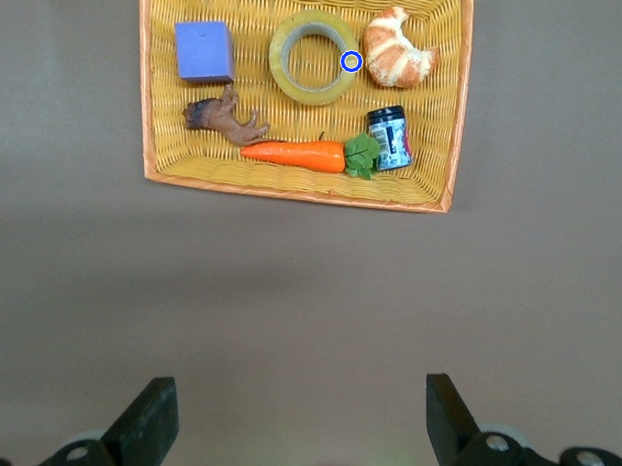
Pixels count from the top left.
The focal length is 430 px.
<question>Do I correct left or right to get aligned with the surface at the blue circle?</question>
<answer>right</answer>
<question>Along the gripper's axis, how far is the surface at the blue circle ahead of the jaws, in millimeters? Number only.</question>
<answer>390</answer>
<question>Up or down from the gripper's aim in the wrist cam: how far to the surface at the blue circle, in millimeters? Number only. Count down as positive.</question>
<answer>-221</answer>
